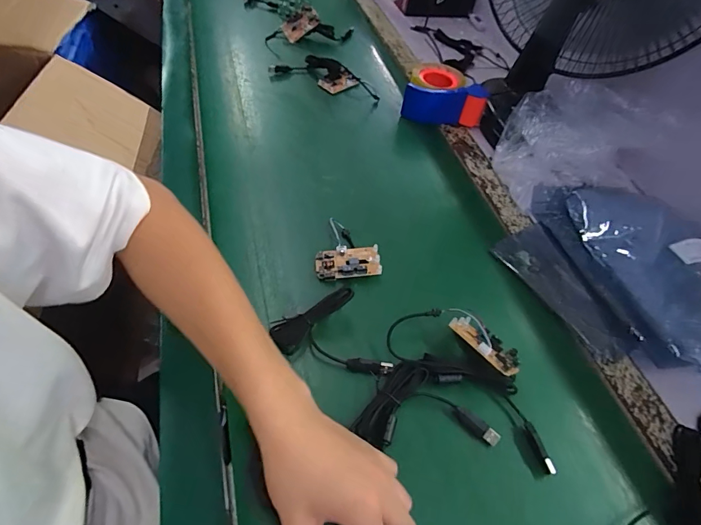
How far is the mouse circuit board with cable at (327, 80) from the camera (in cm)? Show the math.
Edge pixels: (270, 66), (379, 101)
True span ~ 21.7 cm
Span in pixels = sqrt((379 - 270)**2 + (101 - 66)**2) = 114 px
Focal length ~ 410 px
Distance = focal length * true span / span in pixels = 410 * 21.7 / 114 = 78.0 cm
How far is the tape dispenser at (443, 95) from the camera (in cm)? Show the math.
Edge pixels: (403, 95), (487, 95)
True span ~ 15.6 cm
Span in pixels = 487 - 403 = 84 px
Distance = focal length * true span / span in pixels = 410 * 15.6 / 84 = 76.1 cm
